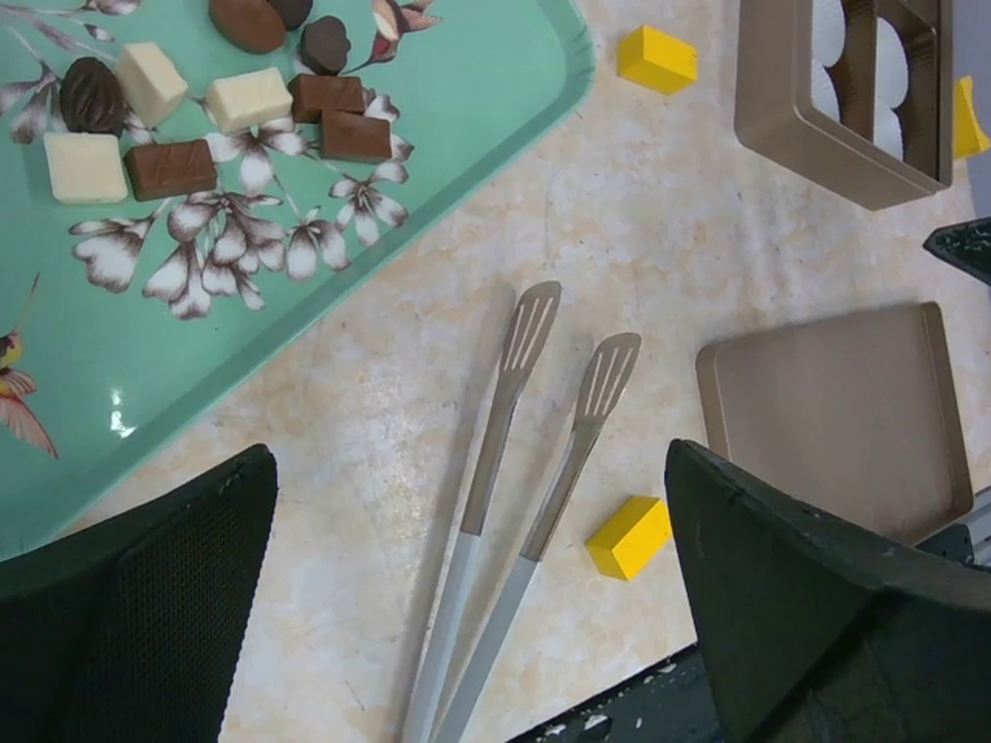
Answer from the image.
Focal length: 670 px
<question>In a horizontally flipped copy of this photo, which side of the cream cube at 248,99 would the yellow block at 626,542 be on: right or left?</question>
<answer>left</answer>
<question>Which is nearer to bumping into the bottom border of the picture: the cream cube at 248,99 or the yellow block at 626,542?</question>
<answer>the yellow block</answer>
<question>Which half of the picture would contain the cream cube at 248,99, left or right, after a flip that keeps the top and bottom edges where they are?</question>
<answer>right</answer>
